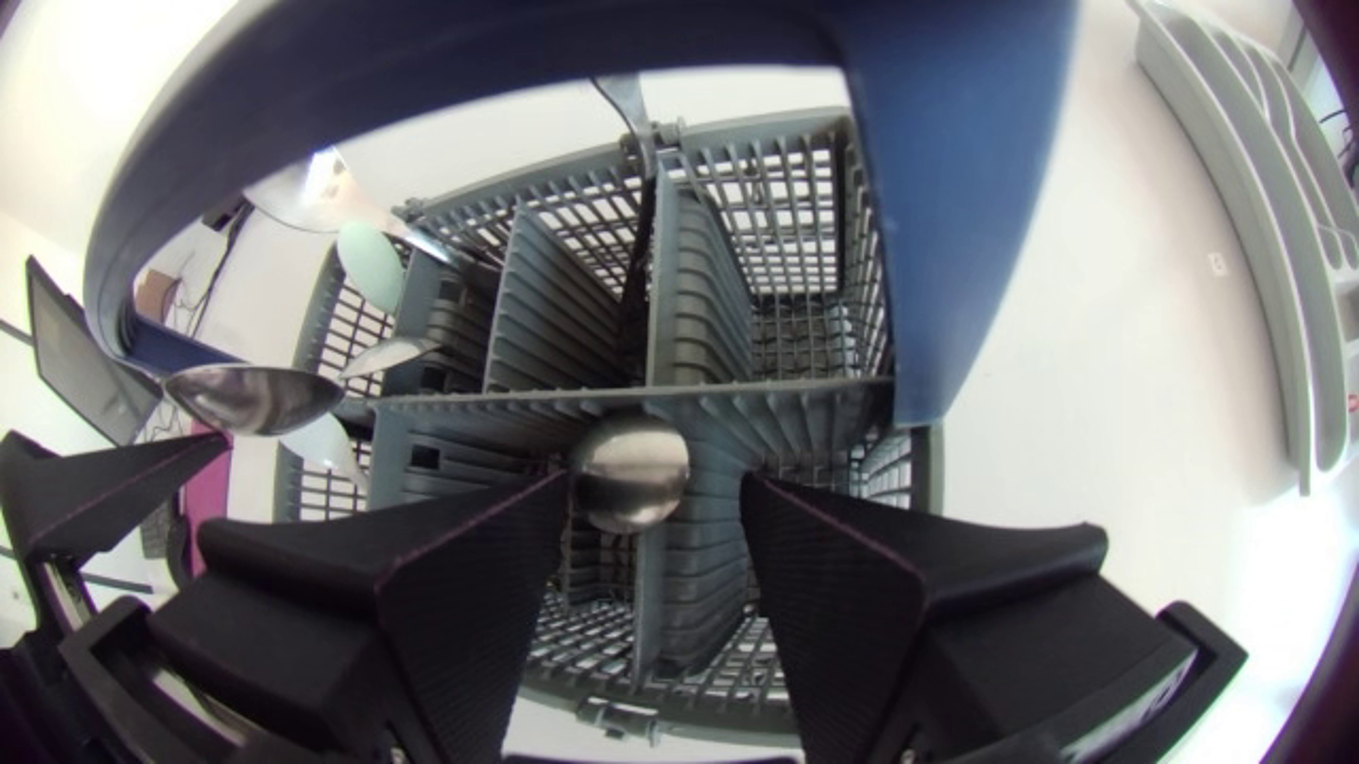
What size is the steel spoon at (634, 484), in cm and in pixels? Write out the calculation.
Physical size ≈ 2.5 cm
Edge pixels: (619, 419), (645, 527)
Apparent size = √((645 − 619)² + (527 − 419)²) = 111 px
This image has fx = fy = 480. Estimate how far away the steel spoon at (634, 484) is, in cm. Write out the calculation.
Depth = focal length × physical size / apparent size = 480 × 2.5 / 111 = 10.8 cm
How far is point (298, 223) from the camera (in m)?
0.135
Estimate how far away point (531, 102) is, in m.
0.352
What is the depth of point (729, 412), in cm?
11.3
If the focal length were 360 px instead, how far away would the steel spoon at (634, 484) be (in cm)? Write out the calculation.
Depth = focal length × physical size / apparent size = 360 × 2.5 / 111 = 8.1 cm
